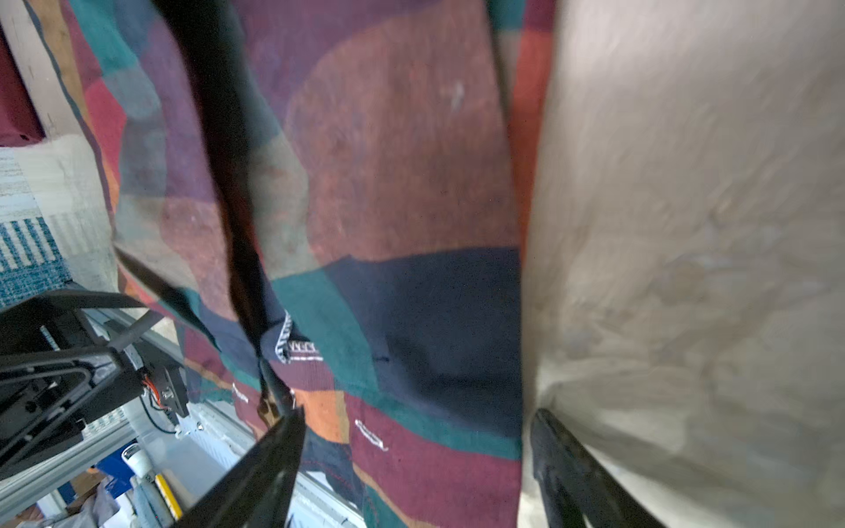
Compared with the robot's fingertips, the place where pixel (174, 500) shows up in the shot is lower.
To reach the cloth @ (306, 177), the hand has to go left.
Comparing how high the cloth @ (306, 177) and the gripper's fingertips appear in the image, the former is higher.
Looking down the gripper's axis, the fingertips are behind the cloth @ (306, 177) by 1.3 inches.
